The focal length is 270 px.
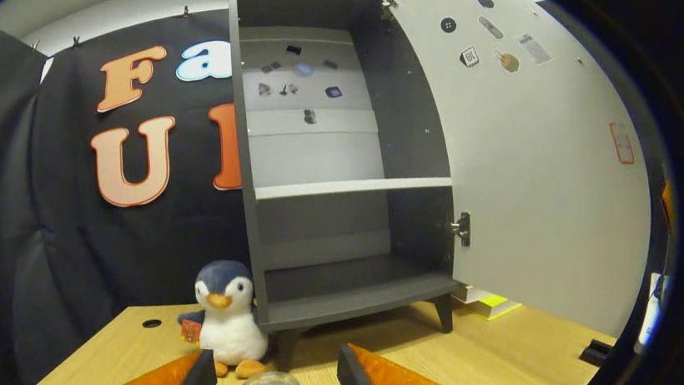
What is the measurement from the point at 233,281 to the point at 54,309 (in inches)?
31.14

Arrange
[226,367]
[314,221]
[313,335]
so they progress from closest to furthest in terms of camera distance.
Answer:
[226,367], [313,335], [314,221]

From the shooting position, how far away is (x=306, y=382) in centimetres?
33.5

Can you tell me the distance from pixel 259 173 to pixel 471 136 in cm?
48.9

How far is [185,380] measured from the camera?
79 mm

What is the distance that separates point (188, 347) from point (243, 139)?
50.5cm

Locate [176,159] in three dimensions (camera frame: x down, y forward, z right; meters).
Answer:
(-0.137, 0.737, -0.513)

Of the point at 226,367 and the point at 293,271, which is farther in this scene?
the point at 293,271

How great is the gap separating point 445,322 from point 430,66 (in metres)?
0.583

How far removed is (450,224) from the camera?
0.478 meters

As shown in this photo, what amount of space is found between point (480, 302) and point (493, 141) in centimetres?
42.3

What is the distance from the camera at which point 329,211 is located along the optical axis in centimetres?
67.3

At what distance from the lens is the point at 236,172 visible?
2.588 feet

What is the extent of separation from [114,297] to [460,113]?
1.195 m

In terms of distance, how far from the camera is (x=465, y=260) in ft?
1.425

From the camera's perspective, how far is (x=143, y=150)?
0.705 meters

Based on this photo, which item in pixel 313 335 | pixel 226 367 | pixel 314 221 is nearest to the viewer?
pixel 226 367

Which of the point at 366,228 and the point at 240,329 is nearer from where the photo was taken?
the point at 240,329

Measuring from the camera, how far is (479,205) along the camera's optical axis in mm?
408

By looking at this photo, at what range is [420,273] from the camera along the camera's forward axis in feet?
1.706

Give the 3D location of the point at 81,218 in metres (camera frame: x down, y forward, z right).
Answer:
(0.060, 0.614, -0.903)

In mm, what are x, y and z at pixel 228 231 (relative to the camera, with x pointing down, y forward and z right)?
(133, 771, -350)

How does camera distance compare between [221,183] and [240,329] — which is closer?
[240,329]
